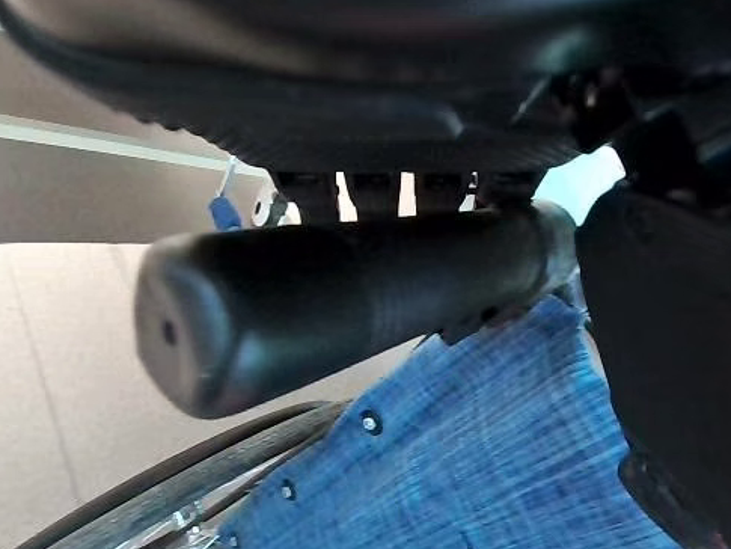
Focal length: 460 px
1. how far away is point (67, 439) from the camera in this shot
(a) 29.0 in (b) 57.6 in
(a) 29.0 in
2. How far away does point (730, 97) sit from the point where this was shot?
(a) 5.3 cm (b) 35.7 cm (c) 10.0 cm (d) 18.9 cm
(a) 5.3 cm
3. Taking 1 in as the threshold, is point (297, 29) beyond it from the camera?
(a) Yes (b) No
(a) Yes
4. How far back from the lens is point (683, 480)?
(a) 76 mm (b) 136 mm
(a) 76 mm
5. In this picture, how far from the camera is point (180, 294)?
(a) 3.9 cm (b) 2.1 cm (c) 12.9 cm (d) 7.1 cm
(d) 7.1 cm
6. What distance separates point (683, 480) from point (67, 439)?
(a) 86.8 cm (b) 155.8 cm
(a) 86.8 cm
